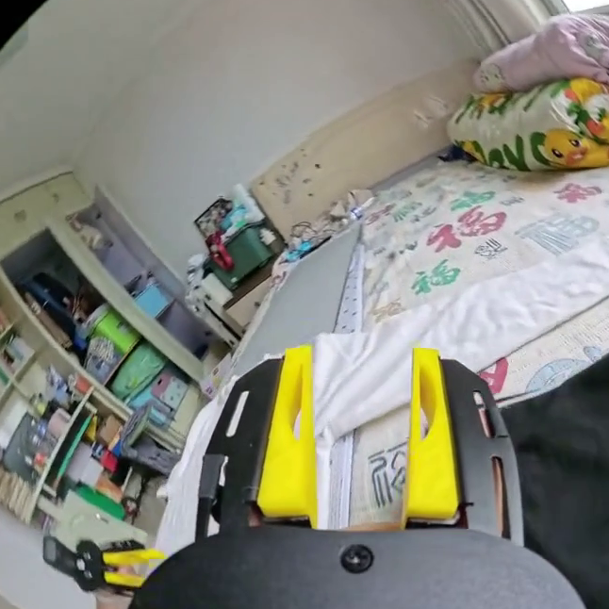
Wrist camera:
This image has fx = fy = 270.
**Question:** Need to know the nearer one: the spot at (378, 113) or the spot at (203, 253).
**Answer:** The spot at (378, 113)

**Question:** Find the depth of the spot at (350, 386). No need to be exact.
**Answer:** 0.52 m

**Question:** Please compute the straight-line distance between the spot at (350, 386) and the spot at (203, 253). No need to be exact.
**Answer:** 2.82 m

**Question:** From the camera's point of view, which is nearer: the spot at (524, 358) or the spot at (477, 317)?
**Answer:** The spot at (524, 358)

**Question:** what is distance of the spot at (222, 144) to the camera
No need to be exact.
**Answer:** 2.43 m

**Question:** What's the depth of the spot at (550, 347) in this frame? No need to be exact.
**Answer:** 0.28 m

**Question:** distance the spot at (524, 358) and the spot at (550, 347)
No need to be exact.
**Answer:** 0.05 m

